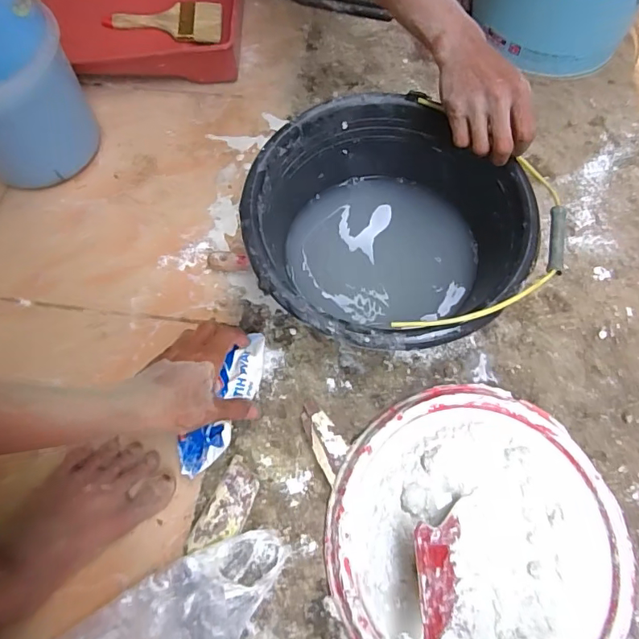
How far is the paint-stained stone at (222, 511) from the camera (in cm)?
52.5
